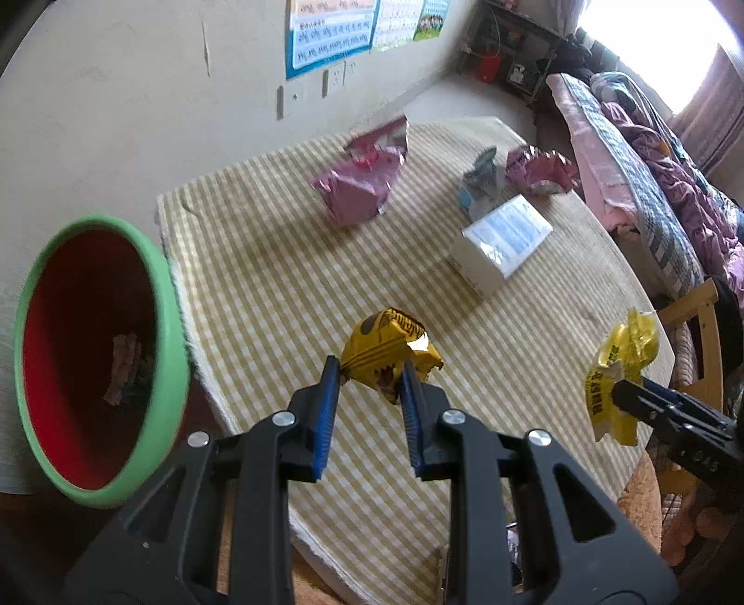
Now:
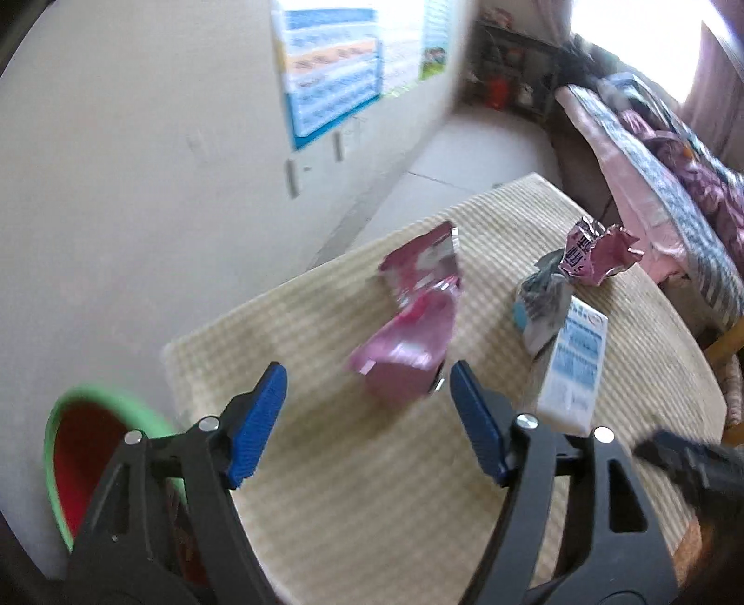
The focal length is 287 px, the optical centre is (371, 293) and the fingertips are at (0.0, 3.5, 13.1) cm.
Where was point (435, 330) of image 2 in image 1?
[381, 175]
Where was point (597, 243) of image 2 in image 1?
[534, 159]
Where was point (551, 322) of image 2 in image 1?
[492, 199]
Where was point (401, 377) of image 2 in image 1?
[351, 195]
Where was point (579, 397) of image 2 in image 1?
[504, 250]
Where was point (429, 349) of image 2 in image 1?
[375, 185]
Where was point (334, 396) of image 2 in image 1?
[298, 220]
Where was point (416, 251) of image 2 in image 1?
[376, 135]
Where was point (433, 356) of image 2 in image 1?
[378, 188]
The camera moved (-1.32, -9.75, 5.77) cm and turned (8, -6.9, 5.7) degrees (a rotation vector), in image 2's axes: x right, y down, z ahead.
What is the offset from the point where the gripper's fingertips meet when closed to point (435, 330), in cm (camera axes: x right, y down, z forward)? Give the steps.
Same point in image 1: (381, 175)
Lens distortion: too large to triangulate
Depth: about 19.1 cm
Right of the camera = (x - centre x) * depth / focal length = (435 - 371) * 19.1 / 287 = 4.3 cm
Down from the camera = (y - centre y) * depth / focal length = (330 - 293) * 19.1 / 287 = 2.5 cm
From the fingertips = (right, down, depth) - fingertips = (4.3, 2.5, 19.1) - (0.0, 3.5, 13.1) = (4.3, -1.0, 6.0) cm
Is that point where the fingertips would close? no
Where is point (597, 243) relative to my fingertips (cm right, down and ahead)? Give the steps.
Same point in image 1: (534, 159)
Lens distortion: too large to triangulate
Depth: about 22.3 cm
Right of the camera: about 23.2 cm
Down from the camera: about -5.1 cm
From the fingertips = (right, down, depth) - fingertips = (23.2, -5.1, 22.3) - (0.0, 3.5, 13.1) = (23.2, -8.6, 9.2) cm
Is that point where the fingertips would close? no
